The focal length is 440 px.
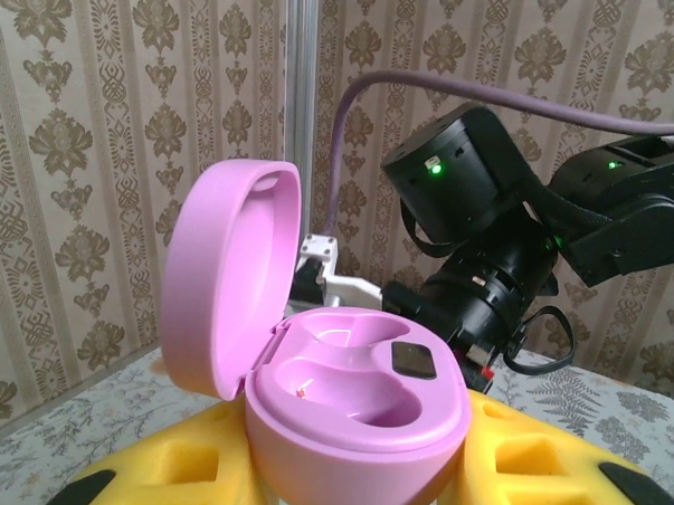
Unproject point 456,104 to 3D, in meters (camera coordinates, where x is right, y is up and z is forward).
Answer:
(0.190, 0.235, 0.687)

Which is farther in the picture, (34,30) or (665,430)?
(665,430)

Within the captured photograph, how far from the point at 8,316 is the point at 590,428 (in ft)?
2.312

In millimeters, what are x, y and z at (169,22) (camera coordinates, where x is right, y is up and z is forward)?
(-217, 297, 567)

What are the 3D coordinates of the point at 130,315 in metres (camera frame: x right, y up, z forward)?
(-0.297, -0.091, 0.629)

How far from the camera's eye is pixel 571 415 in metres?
0.556

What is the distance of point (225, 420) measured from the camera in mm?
81

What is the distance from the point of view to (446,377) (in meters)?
0.084

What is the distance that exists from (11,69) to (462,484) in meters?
0.548

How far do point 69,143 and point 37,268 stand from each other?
148 mm

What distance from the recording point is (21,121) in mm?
454

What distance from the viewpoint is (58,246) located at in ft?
1.696

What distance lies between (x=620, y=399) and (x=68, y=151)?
774 mm

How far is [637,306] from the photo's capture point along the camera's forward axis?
2.093ft

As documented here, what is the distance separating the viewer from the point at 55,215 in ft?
1.660

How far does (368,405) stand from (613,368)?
0.761 metres

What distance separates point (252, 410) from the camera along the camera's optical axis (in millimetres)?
74

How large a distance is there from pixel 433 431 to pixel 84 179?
56.7cm

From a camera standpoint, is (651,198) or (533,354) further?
(533,354)

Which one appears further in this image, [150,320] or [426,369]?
[150,320]

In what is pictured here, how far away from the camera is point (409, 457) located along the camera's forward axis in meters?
0.065

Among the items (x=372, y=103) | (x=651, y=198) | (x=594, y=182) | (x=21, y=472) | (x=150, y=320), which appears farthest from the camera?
(x=372, y=103)

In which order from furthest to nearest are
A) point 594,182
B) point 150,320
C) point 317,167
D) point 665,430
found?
point 317,167 → point 150,320 → point 665,430 → point 594,182
